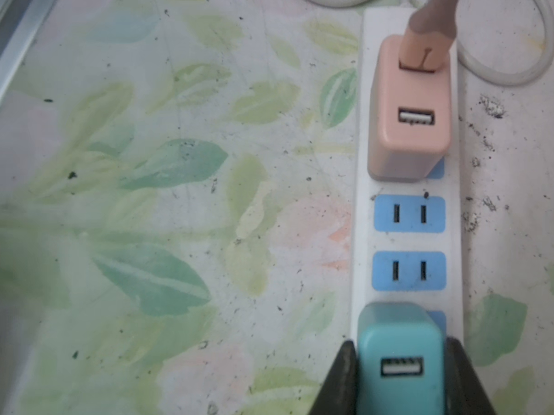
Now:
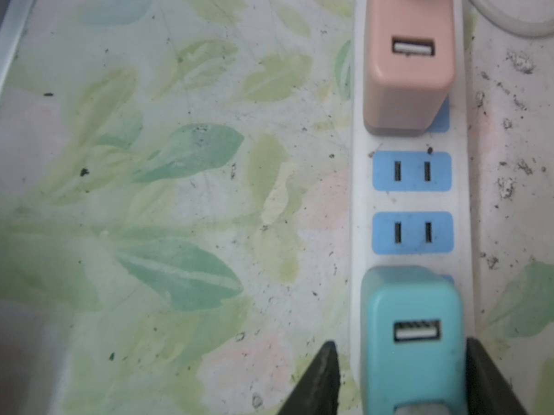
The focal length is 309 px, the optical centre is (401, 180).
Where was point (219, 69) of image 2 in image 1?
[212, 90]
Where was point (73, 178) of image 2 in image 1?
[61, 180]
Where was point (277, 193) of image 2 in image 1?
[253, 210]
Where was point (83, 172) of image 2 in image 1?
[71, 175]
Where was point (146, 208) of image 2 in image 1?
[127, 214]
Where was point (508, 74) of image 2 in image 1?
[480, 116]
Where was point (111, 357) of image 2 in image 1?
[74, 355]
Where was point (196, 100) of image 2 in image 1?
[186, 117]
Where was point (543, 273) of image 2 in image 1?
[499, 306]
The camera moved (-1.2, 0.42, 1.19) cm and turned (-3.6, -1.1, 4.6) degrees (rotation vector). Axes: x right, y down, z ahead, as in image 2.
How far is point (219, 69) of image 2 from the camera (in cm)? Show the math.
Same point in image 1: (212, 90)
Lens distortion: small, but non-square pixels can throw off triangulation
Depth by eye ~ 15.4 cm
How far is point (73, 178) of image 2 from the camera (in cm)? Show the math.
Same point in image 1: (61, 180)
Lens distortion: small
Corrected for the turn = (61, 180) rotated by (3.6, 1.1, -4.6) degrees = (74, 187)
Disparity in y = 187 - 178 = 9 px, too small to triangulate
Depth by eye ~ 13.8 cm
